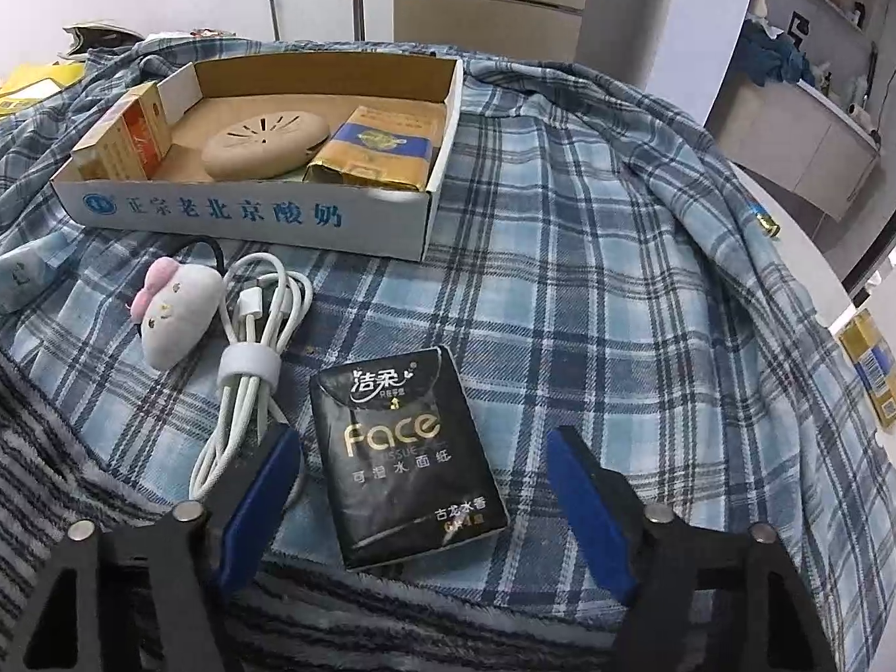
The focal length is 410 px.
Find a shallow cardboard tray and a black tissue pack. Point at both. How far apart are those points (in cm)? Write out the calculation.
Shallow cardboard tray: at (249, 219), depth ≈ 17.3 cm
Black tissue pack: at (408, 457), depth ≈ 11.1 cm
Gap across the image ≈ 11.5 cm
Depth gap = 17.3 - 11.1 = 6.2 cm
Distance = sqrt(gap across the image^2 + depth gap^2) = sqrt(11.5^2 + 6.2^2) = 13.1 cm
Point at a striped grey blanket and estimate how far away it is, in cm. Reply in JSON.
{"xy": [421, 628], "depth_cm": 7.9}
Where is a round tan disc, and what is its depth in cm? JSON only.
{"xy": [266, 146], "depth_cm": 19.6}
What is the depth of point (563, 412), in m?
0.14
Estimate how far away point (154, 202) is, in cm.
16.8
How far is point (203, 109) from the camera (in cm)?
28.1
